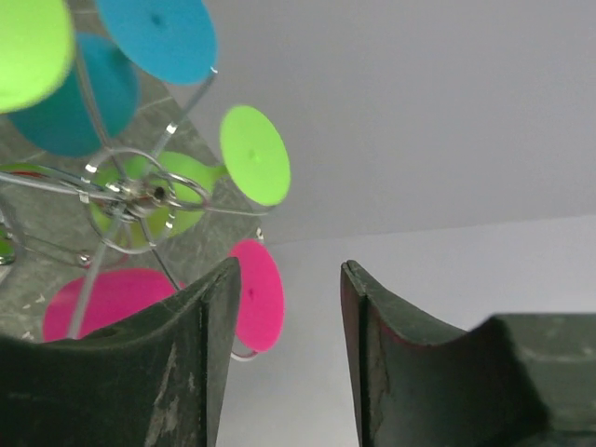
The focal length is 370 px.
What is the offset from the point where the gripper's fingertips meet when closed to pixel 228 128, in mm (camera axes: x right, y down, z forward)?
(-49, -80, 100)

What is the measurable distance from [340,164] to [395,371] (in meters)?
0.59

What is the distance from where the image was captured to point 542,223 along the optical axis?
0.59 metres

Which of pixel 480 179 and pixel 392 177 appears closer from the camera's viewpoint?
pixel 480 179

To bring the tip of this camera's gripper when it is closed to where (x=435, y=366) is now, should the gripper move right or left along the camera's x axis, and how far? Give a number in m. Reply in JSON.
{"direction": "right", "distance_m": 0.020}

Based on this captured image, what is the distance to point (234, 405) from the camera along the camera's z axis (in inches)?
23.35

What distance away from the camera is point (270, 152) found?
28.7 cm

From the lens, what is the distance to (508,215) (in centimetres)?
60.7

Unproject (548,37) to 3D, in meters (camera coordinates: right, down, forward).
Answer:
(0.282, -0.212, 0.419)

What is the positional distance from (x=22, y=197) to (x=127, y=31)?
34.5cm

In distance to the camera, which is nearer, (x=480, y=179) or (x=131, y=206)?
(x=131, y=206)

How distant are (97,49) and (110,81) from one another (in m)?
0.02

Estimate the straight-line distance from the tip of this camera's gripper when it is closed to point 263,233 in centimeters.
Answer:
70.6

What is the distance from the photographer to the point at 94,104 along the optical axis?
24.6 centimetres

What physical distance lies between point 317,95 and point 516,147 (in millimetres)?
302

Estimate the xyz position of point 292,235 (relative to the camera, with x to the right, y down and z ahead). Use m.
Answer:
(-0.027, 0.032, 0.818)

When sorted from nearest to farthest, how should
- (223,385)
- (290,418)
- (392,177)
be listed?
(223,385)
(290,418)
(392,177)

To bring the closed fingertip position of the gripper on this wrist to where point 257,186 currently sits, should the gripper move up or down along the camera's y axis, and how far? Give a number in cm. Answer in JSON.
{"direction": "up", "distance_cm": 4.1}

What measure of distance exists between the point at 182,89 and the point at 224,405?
0.54 metres

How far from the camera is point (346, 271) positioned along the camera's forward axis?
135 millimetres

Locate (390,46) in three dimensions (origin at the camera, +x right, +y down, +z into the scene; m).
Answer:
(0.113, -0.231, 0.481)

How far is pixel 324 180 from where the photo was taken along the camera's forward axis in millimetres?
682

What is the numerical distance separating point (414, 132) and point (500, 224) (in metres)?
0.23

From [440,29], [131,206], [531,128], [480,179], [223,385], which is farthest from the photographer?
[480,179]

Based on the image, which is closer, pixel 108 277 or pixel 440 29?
pixel 108 277

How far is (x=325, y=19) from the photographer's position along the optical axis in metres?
0.48

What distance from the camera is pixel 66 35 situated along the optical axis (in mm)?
155
